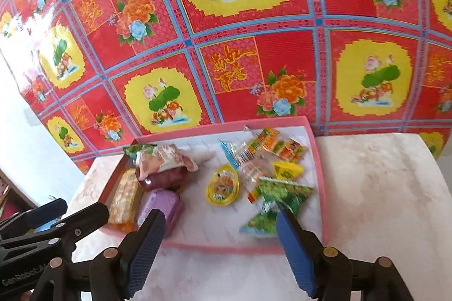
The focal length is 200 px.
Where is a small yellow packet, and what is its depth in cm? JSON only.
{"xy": [286, 170], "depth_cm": 20.9}
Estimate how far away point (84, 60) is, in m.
0.226
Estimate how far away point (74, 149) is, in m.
0.394
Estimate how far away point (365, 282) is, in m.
0.053
